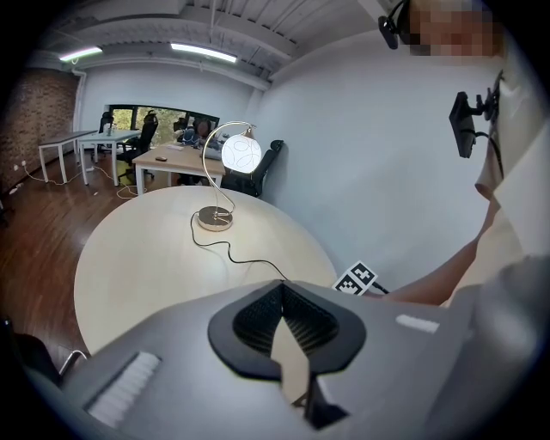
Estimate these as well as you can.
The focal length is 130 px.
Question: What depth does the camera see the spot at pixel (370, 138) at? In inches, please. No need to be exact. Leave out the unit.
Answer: 27

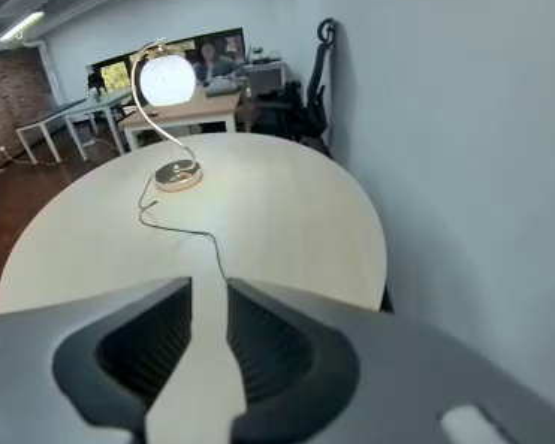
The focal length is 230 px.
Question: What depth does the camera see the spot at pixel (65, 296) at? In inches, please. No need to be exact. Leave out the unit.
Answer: 13

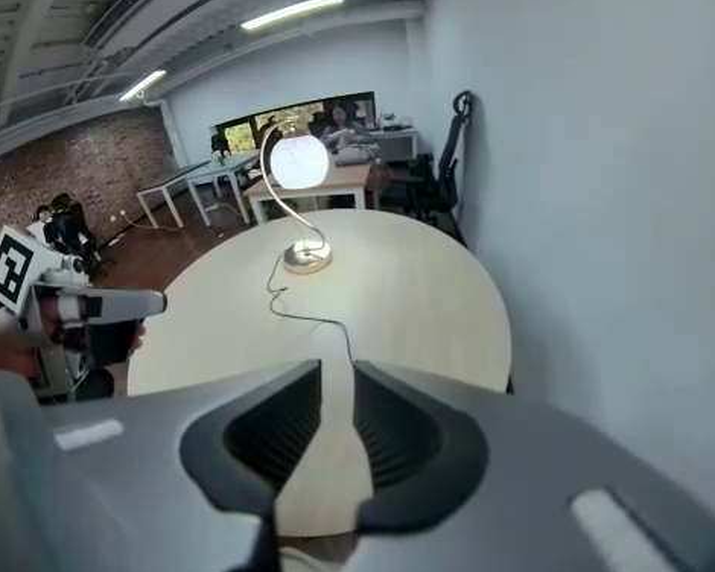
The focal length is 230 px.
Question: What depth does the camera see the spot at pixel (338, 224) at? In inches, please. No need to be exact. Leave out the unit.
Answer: 33

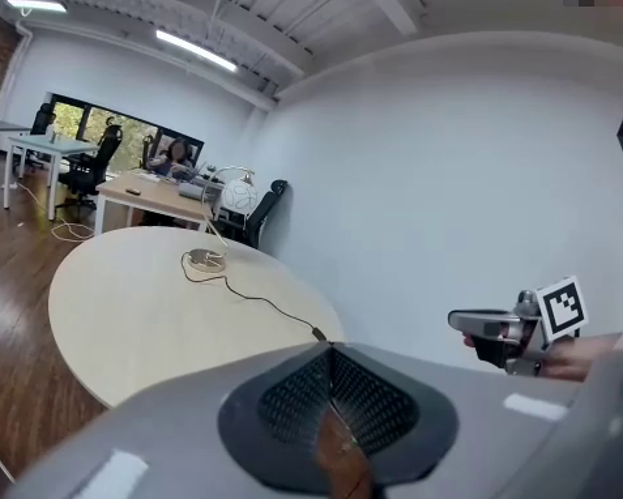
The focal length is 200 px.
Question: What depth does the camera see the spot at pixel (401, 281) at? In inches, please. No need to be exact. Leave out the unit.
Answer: 38

